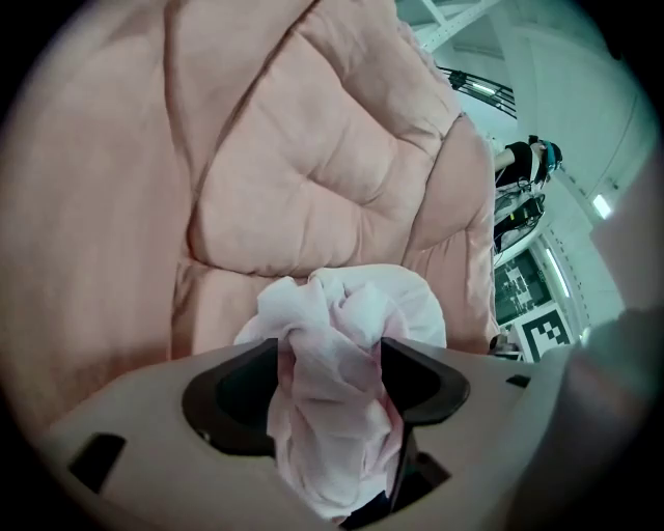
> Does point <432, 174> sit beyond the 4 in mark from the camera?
Yes
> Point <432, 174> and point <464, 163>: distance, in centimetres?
8.5
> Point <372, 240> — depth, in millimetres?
265
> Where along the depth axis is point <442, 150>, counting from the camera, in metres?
0.250
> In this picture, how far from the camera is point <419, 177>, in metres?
0.255
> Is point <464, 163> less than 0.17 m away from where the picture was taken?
No
